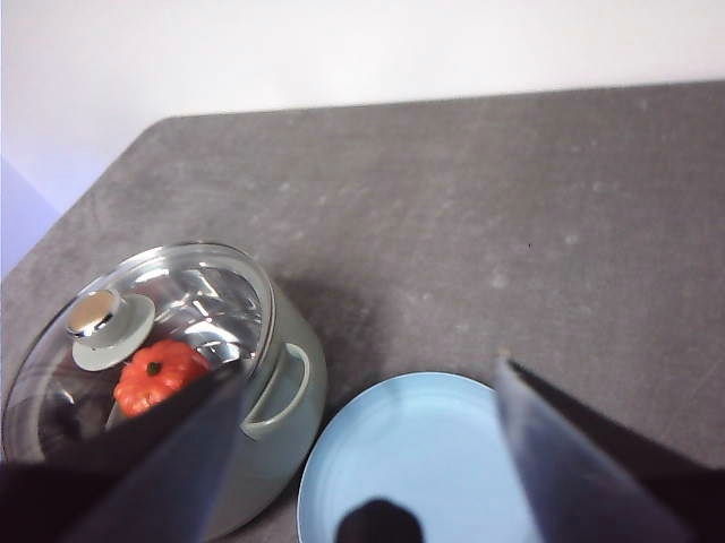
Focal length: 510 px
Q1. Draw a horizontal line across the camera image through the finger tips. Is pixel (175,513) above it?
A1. No.

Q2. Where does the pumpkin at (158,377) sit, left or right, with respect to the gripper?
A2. Should be left.

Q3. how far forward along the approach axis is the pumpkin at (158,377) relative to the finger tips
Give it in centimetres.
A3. 25.6 cm ahead.

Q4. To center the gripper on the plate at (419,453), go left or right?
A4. From what I can see, right.

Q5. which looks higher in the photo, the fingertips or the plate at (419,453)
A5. In the photo, the fingertips appear higher than the plate at (419,453).

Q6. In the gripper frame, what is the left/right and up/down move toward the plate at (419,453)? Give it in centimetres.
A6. It's 4.1 cm to the right and 22.8 cm down in the gripper's frame.

